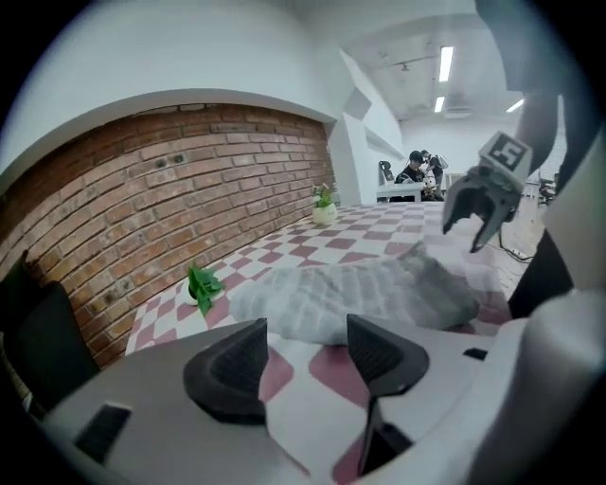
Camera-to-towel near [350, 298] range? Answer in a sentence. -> Along the camera's viewing axis, the towel near [350, 298] is 8.4 inches out.
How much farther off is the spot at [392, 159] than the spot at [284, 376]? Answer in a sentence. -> The difference in camera distance, the spot at [392, 159] minus the spot at [284, 376], is 109.4 inches.
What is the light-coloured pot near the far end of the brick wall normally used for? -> Holding a plant
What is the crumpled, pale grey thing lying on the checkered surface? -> It is a piece of cloth, like a towel.
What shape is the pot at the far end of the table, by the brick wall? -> Round
